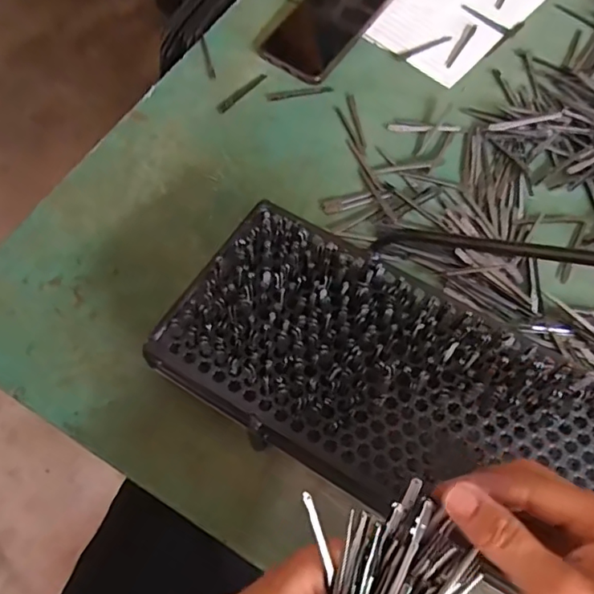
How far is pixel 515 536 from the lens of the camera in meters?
0.23

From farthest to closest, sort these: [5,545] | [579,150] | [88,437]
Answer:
[5,545], [579,150], [88,437]

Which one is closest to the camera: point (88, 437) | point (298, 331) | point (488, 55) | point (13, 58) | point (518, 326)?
point (298, 331)

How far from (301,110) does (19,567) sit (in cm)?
88.2

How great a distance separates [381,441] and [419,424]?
0.03 m

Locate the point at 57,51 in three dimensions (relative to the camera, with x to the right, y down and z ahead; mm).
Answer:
(-619, -634, 1400)

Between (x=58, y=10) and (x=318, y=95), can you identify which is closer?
(x=318, y=95)

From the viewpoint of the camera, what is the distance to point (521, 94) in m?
0.54

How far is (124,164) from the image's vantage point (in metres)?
0.50

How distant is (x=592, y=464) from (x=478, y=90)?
377 millimetres

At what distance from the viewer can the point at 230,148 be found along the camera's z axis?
508 millimetres

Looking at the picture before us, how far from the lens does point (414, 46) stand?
1.871ft

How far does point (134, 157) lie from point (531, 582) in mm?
452

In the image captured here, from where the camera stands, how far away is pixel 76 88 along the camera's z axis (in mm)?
1395

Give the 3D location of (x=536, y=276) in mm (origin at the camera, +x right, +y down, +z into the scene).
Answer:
(198, -17, 447)

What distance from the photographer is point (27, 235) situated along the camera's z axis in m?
0.47

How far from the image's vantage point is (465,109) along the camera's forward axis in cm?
52.7

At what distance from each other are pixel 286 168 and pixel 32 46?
4.050ft

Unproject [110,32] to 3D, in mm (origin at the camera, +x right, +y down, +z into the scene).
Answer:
(-496, -703, 1439)

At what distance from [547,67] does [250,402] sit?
0.47 m

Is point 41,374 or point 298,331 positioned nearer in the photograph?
point 298,331

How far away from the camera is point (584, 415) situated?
339 mm
